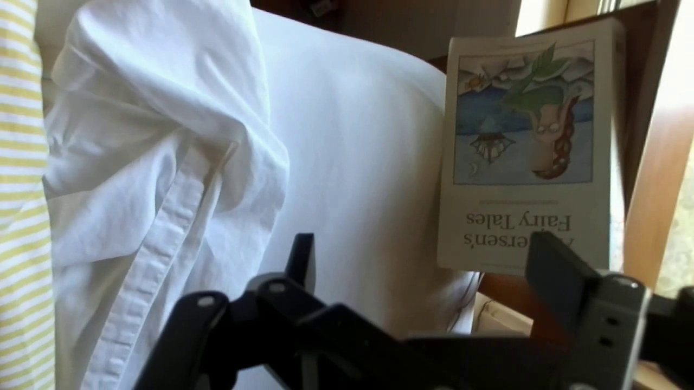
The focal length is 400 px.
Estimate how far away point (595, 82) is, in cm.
30.2
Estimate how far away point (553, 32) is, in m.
0.324
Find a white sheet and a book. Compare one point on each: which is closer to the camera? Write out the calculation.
White sheet: pixel (163, 136), depth ≈ 23.3 cm
Book: pixel (523, 124), depth ≈ 32.5 cm
Comparison: 23.3 < 32.5
Closer: white sheet
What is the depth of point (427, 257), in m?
0.358
